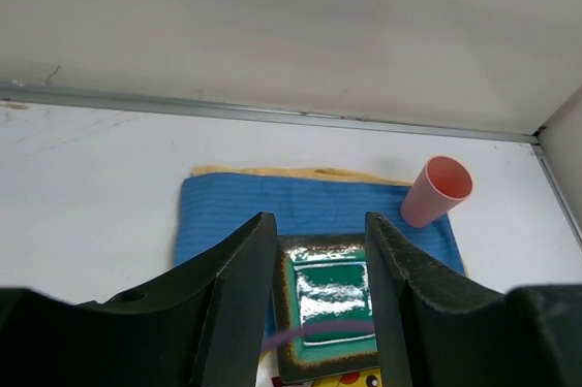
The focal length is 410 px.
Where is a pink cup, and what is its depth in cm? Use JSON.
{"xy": [428, 190], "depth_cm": 64.5}
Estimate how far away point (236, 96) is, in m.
0.749
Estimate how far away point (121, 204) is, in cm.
59.9
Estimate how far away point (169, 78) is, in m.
0.689
